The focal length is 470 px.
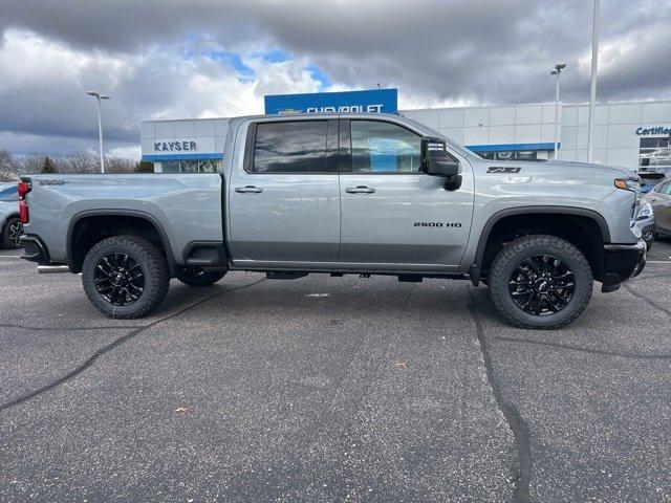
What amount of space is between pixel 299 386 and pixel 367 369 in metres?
0.58

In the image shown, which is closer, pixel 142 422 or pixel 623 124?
pixel 142 422

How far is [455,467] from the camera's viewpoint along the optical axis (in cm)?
238

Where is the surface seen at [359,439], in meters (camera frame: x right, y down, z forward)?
(0.13, 1.07, 2.65)

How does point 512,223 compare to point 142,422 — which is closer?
point 142,422

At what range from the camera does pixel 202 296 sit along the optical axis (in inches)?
238

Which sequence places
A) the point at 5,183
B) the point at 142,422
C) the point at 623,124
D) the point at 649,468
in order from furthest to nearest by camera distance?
1. the point at 623,124
2. the point at 5,183
3. the point at 142,422
4. the point at 649,468

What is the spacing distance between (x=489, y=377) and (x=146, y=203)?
11.7ft

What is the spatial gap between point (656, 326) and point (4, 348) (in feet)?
20.1

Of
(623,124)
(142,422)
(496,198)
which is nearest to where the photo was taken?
(142,422)

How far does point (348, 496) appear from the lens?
219 centimetres

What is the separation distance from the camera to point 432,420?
284 cm

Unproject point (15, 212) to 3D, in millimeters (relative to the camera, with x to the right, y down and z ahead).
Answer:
(-7565, -929, 11039)

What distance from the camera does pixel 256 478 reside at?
91.2 inches

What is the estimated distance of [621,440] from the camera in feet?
8.55

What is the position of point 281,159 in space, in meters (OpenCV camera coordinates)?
(-0.54, -0.91, 4.66)

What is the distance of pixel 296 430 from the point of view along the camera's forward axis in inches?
108

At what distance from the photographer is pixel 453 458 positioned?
2.46 metres

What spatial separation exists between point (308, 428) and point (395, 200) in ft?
7.51

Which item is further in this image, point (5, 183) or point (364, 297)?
point (5, 183)

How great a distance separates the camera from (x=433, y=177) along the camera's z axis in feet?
14.1

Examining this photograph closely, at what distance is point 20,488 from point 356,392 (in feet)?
6.35

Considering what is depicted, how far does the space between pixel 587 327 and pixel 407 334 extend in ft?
5.86
